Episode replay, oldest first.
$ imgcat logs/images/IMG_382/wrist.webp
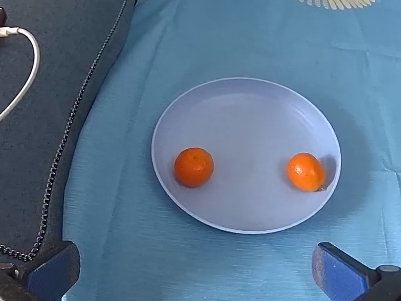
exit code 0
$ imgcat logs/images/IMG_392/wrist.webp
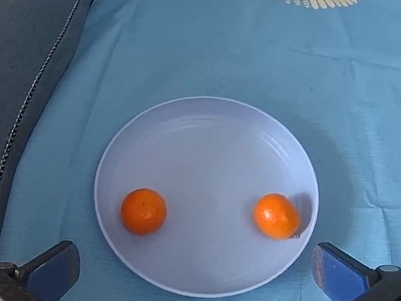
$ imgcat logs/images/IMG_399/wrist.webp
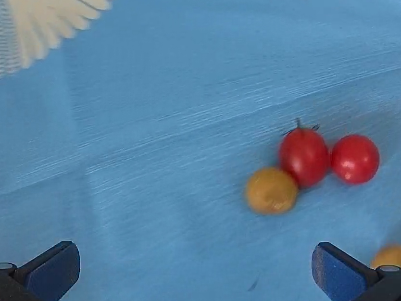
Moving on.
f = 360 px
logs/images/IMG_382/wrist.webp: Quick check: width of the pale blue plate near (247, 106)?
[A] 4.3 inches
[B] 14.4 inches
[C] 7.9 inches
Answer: C
